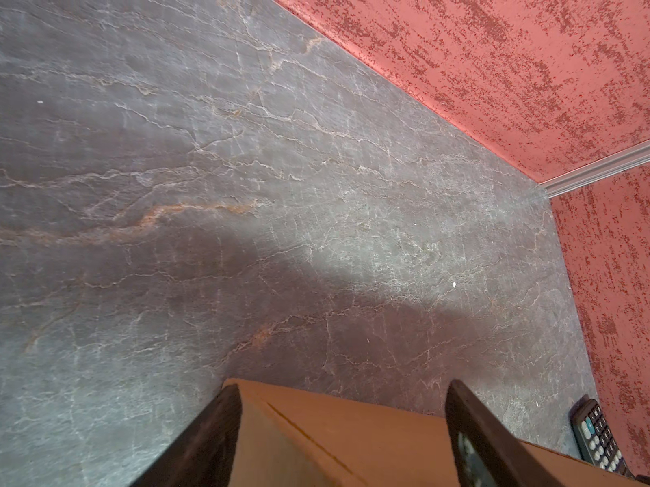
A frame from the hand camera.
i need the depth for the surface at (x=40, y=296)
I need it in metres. 0.165 metres
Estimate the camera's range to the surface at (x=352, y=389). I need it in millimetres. 249 millimetres
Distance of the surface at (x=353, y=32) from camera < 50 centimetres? Yes
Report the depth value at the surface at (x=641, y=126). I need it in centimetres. 50.7 centimetres
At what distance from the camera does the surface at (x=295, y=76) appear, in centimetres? 31.0 centimetres
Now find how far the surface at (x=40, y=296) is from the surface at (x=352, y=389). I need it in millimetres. 225 millimetres
